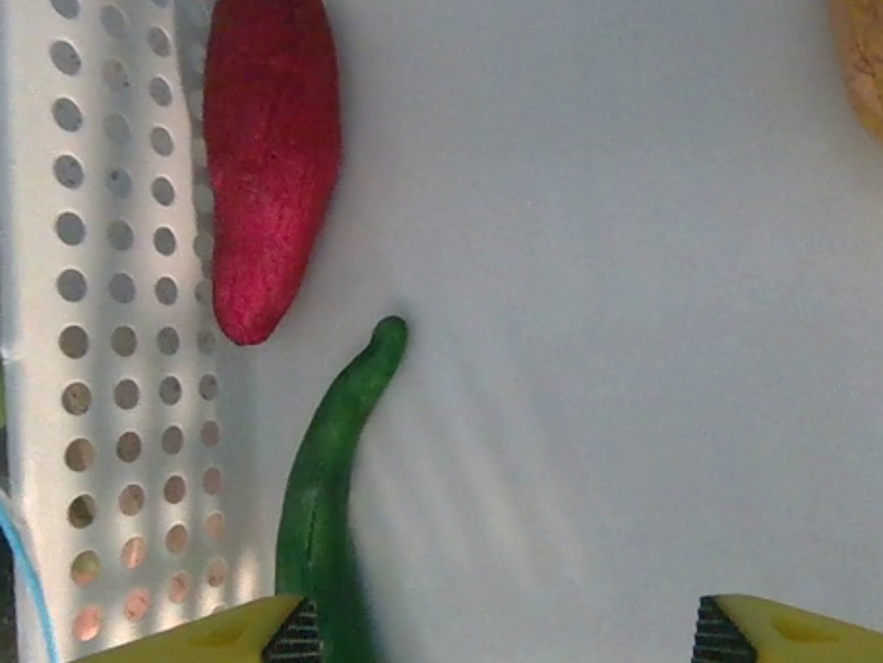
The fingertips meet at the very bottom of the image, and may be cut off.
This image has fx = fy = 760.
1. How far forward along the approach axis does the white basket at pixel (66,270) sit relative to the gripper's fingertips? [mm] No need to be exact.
114 millimetres.
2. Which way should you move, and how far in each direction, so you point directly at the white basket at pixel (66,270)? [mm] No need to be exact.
Left: 112 millimetres, then up: 6 millimetres.
